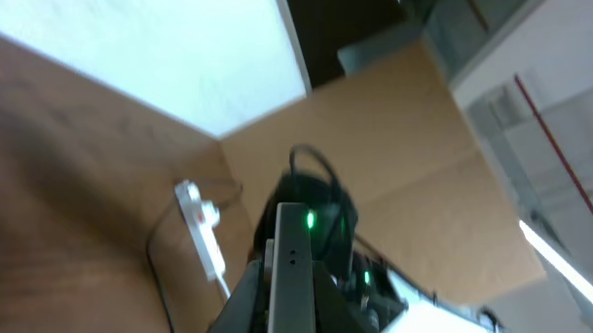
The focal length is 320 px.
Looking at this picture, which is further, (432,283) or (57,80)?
(432,283)

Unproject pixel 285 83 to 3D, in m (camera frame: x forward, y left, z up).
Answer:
(0.925, 0.032, 0.243)

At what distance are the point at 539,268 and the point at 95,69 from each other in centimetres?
121.6

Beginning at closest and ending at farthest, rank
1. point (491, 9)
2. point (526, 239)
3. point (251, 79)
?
point (251, 79), point (526, 239), point (491, 9)

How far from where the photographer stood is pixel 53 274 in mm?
343

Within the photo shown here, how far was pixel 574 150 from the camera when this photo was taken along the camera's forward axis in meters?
2.589

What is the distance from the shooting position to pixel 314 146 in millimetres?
1064

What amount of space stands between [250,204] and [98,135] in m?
0.635

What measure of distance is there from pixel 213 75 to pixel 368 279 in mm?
591

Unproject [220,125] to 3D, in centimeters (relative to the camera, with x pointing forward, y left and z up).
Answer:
(103.4, 24.9, 13.5)

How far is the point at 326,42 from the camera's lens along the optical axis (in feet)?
3.103

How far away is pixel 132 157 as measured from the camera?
584 mm

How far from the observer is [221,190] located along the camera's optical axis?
97.0 centimetres

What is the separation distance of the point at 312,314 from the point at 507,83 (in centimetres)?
317.3

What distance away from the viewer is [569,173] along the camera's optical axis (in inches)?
103.50

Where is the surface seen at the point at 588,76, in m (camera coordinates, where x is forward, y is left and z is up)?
(2.223, -2.069, 0.639)

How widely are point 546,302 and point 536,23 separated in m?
2.502

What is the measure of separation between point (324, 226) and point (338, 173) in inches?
31.81

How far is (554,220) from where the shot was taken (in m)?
2.849

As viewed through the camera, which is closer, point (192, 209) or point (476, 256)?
point (192, 209)

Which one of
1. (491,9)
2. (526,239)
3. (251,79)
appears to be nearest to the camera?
(251,79)

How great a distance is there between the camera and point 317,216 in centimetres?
23.5
